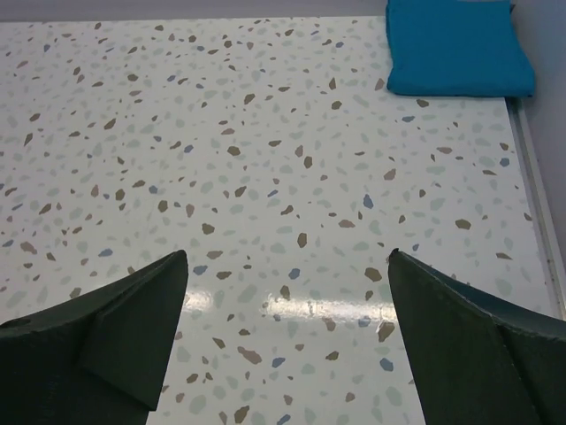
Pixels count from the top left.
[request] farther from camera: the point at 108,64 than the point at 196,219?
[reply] Yes.
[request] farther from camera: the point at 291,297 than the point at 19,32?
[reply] No.
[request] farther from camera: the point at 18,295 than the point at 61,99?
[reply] No.
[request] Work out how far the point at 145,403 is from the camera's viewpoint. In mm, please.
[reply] 107mm.
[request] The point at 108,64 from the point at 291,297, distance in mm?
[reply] 535mm.
